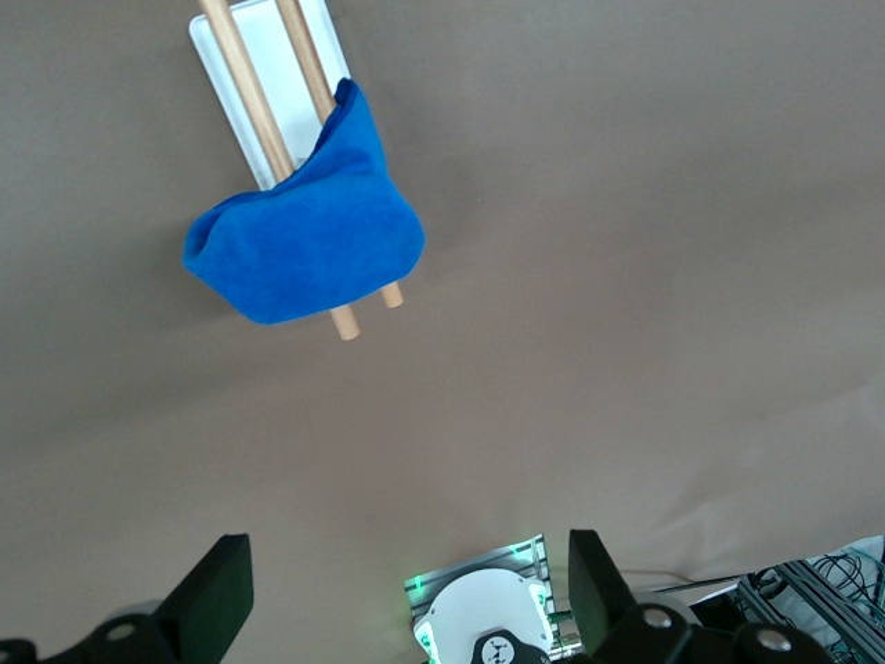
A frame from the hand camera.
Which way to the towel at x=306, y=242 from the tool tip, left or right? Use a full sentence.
Relative to the gripper, the towel at x=306, y=242 is on the left.
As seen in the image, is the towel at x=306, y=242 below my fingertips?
No.
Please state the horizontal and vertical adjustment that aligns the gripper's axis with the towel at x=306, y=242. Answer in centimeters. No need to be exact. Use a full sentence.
The gripper should go 8 cm to the left and 11 cm up.
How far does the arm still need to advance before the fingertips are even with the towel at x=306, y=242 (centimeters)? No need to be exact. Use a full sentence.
To be level with the towel at x=306, y=242, the gripper must still advance 18 cm.
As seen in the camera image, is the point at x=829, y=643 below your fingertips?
Yes.
